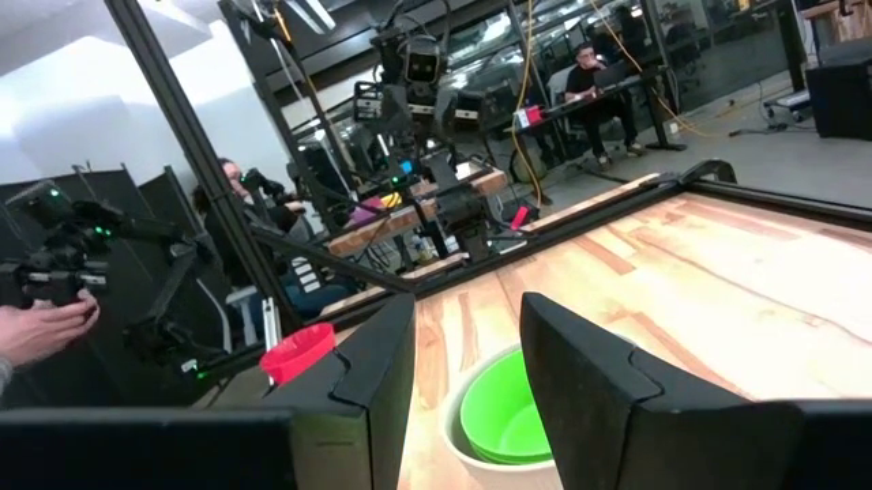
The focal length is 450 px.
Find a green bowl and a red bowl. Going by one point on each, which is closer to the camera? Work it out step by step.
Green bowl: at (512, 407), depth ≈ 34.5 cm
Red bowl: at (297, 351), depth ≈ 68.7 cm
Depths: 34.5 < 68.7
Closer: green bowl
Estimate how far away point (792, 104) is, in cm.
343.8
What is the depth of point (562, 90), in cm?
380.4
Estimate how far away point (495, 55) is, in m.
3.87
